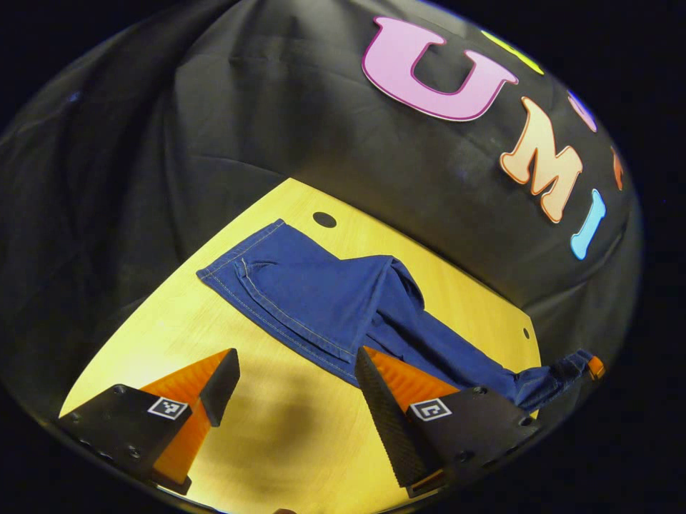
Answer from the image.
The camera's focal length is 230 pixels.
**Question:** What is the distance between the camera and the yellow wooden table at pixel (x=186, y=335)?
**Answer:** Roughly 7.5 in from the viewpoint.

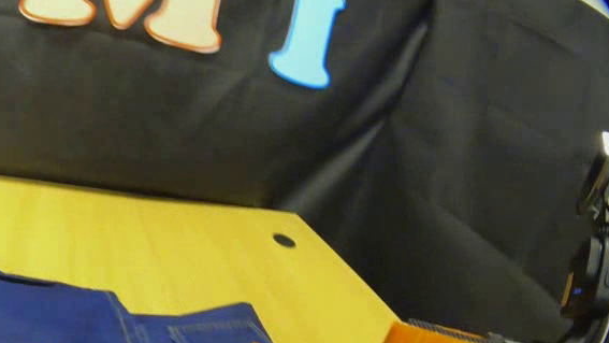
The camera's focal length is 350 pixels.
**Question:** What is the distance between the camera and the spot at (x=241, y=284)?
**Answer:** Roughly 19.6 in from the viewpoint.

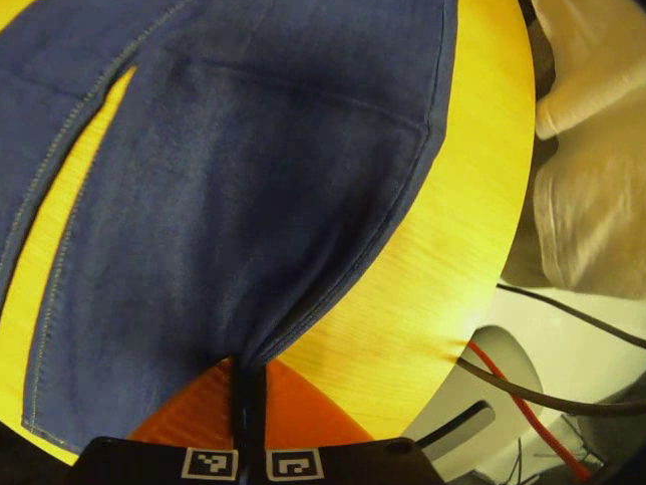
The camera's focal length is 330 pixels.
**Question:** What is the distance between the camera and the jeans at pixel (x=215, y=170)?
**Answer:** Roughly 5.2 in from the viewpoint.

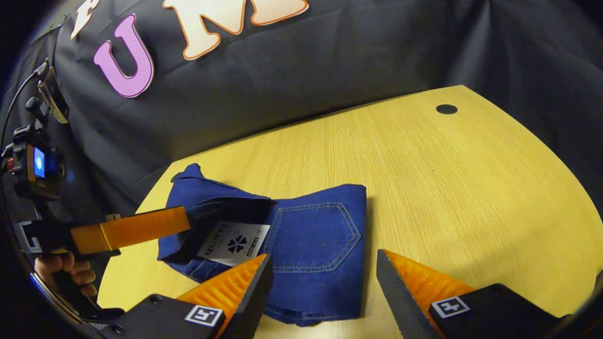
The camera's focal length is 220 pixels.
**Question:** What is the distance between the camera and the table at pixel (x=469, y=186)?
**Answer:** Roughly 10.3 in from the viewpoint.

